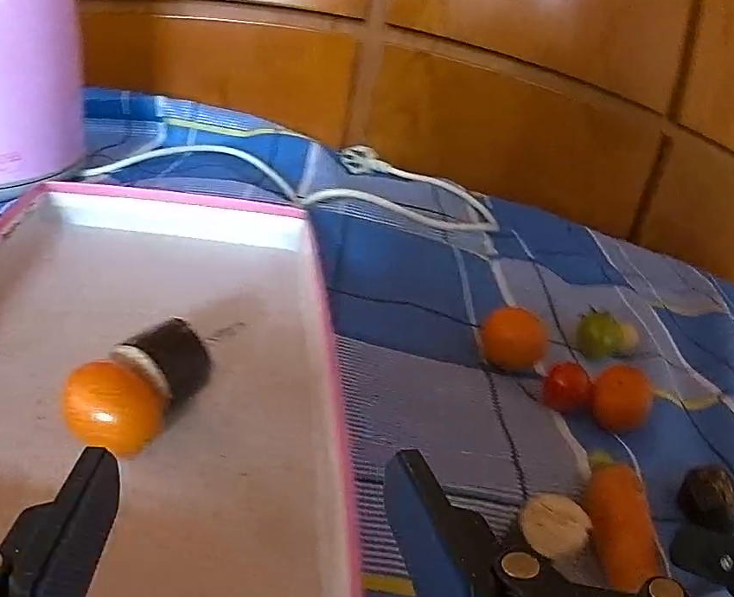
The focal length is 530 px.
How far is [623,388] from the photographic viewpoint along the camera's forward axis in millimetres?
280

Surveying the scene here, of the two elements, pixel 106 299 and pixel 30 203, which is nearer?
pixel 106 299

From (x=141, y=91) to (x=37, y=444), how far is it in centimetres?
46.8

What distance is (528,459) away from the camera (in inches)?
9.75

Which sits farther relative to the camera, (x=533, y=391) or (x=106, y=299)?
(x=533, y=391)

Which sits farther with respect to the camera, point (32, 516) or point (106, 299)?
point (106, 299)

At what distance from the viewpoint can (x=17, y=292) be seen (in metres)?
0.244

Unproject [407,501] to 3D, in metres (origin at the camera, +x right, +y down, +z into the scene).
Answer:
(0.009, 0.040, 0.102)

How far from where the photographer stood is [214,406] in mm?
220

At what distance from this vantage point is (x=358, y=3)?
0.495 meters

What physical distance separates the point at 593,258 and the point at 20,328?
50.5 cm

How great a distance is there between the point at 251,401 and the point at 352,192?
0.225m

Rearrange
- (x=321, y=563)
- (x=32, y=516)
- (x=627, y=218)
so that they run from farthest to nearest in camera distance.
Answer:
(x=627, y=218), (x=321, y=563), (x=32, y=516)

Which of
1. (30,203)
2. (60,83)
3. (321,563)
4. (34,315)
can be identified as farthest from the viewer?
(60,83)

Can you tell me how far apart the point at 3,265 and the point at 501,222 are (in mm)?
435

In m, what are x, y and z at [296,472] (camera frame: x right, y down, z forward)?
(-0.026, 0.069, 0.201)

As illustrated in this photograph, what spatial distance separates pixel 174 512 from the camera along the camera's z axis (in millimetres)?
167

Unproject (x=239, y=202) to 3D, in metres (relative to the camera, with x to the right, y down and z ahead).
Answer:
(-0.084, -0.065, 0.346)

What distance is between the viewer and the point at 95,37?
18.92 inches

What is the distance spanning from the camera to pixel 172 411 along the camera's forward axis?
20.9 cm

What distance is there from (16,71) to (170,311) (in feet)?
0.763

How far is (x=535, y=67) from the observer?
53.6 cm

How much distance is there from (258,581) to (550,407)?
0.657ft
